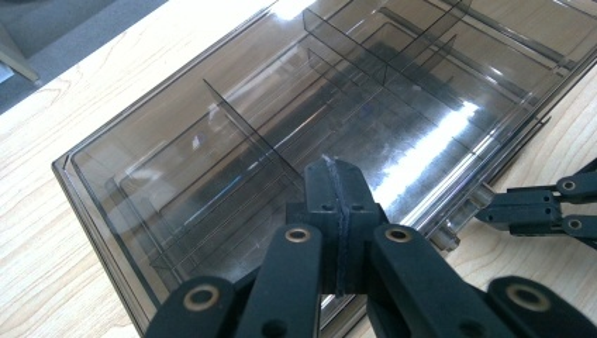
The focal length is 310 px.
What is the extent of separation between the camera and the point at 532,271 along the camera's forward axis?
0.19 m

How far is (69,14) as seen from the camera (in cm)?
124.5

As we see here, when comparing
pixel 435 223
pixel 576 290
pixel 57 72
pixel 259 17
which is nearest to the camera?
pixel 435 223

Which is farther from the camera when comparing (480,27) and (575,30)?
(480,27)

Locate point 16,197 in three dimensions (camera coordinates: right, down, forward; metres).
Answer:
(-0.233, 0.024, 0.250)

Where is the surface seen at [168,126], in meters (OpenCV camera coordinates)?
(-0.070, -0.023, 0.165)

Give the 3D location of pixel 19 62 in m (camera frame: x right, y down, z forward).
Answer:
(-0.997, -0.379, 1.086)

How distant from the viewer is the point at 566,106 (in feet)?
0.76

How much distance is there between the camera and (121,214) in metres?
0.14

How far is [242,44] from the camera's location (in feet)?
0.55

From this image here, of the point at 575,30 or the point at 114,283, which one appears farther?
the point at 575,30

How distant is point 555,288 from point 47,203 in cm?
37.0

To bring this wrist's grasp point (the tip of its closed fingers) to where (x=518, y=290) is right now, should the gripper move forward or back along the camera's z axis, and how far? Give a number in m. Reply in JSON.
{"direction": "back", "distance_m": 0.058}

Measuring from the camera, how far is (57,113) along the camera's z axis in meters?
0.28

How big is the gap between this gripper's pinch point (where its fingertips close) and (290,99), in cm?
13.3

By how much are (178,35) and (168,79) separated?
18.7 cm

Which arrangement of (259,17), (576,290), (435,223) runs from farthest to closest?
(576,290) > (259,17) > (435,223)

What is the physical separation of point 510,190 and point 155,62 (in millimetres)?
309

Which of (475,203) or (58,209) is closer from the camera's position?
(475,203)

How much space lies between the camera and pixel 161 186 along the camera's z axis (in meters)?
0.18

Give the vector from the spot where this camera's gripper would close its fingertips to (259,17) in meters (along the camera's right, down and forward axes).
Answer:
(-0.031, -0.088, 0.051)

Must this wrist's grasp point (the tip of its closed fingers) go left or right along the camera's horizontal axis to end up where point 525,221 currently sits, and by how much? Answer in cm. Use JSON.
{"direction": "right", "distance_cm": 11.3}

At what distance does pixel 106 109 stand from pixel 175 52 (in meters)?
0.08

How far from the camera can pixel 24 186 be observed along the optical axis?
254 mm

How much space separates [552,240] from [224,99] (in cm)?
22.9

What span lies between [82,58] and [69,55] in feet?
0.21

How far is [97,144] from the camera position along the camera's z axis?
0.467ft
